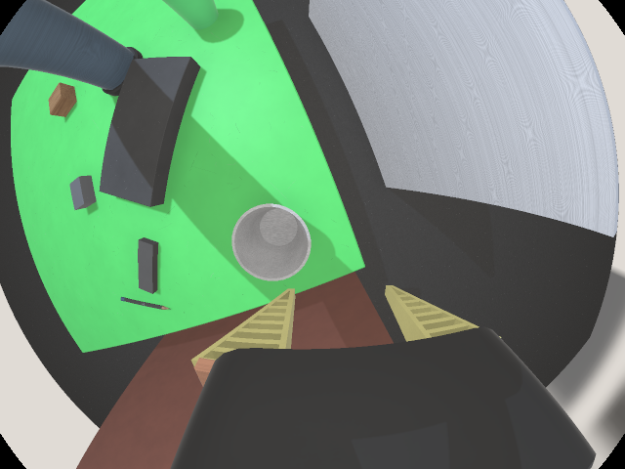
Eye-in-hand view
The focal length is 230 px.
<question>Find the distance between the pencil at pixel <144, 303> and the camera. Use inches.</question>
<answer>12.7 inches.</answer>
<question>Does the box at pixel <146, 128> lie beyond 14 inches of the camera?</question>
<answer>No.</answer>
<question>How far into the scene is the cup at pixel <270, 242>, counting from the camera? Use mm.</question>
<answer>308 millimeters.</answer>
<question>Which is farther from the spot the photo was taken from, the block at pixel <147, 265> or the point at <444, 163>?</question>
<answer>The point at <444, 163>.</answer>
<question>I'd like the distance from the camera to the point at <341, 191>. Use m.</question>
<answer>0.953 meters.</answer>
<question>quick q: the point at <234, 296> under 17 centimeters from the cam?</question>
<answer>No.</answer>
